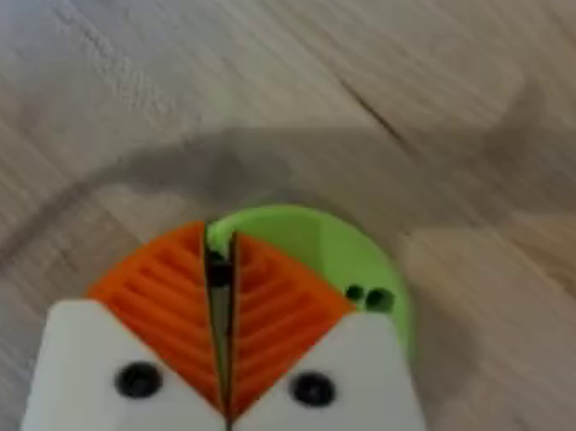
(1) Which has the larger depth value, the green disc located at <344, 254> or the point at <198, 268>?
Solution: the green disc located at <344, 254>
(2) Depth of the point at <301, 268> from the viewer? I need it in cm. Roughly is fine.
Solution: approximately 18 cm
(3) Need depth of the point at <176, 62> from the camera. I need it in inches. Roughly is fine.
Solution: approximately 9 in
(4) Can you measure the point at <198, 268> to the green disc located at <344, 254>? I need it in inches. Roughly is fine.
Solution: approximately 2 in
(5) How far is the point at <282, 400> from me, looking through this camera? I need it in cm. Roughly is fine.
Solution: approximately 14 cm
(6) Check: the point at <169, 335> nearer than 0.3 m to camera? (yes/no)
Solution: yes
